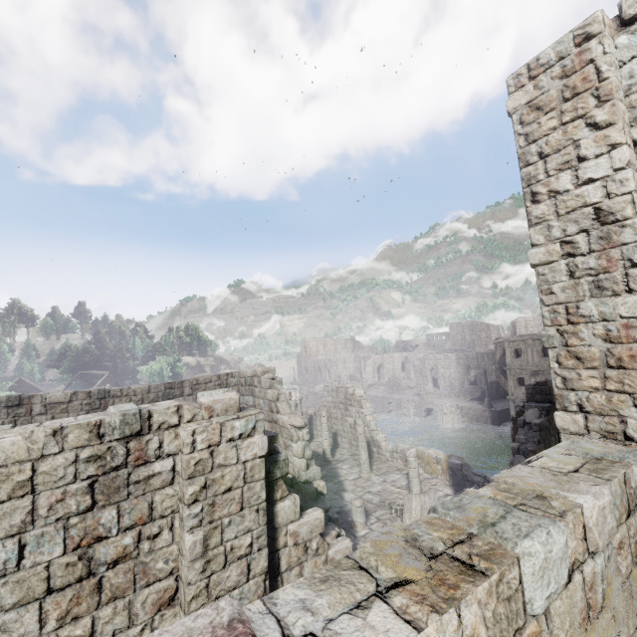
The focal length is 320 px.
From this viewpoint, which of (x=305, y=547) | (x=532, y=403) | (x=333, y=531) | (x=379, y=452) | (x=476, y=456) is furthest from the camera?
(x=476, y=456)

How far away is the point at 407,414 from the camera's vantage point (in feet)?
156

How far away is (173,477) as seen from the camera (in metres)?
4.80

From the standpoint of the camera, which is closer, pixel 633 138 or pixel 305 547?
pixel 633 138

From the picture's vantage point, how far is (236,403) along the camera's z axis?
544cm

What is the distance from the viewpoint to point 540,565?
2250 millimetres

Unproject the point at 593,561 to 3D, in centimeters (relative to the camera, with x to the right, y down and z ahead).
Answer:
(244, 216, 282)

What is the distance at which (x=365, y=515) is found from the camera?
44.9 ft

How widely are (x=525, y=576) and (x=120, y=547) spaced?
4830 mm

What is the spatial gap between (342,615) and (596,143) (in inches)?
246

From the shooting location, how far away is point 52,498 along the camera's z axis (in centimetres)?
400

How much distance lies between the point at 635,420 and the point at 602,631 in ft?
8.94

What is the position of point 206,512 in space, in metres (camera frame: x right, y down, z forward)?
(-1.66, 2.88, 4.73)

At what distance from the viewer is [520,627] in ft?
7.02

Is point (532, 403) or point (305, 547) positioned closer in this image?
point (305, 547)

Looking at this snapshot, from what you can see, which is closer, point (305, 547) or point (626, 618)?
point (626, 618)

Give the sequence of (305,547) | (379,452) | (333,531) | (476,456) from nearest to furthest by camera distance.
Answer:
(305,547), (333,531), (379,452), (476,456)

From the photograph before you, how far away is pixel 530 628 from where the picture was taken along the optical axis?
86.7 inches

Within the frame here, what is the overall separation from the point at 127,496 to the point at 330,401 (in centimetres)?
2174

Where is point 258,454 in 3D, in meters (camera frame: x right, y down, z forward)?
(-1.00, 2.25, 5.28)

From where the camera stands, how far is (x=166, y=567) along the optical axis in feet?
15.2

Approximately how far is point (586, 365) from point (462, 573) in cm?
409

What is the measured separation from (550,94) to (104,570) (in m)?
9.42
